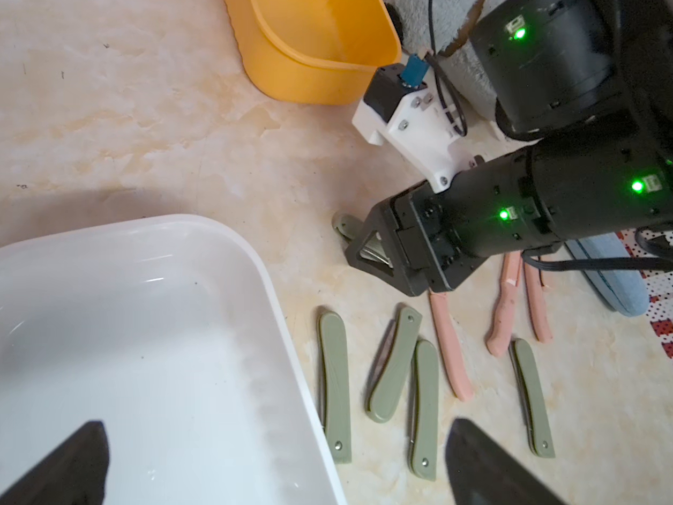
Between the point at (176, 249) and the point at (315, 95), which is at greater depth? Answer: the point at (315, 95)
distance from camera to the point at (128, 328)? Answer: 8.5 inches
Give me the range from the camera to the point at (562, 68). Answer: 6.9 inches
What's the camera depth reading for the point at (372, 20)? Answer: 15.7 inches
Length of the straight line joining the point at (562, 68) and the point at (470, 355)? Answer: 10.3 inches
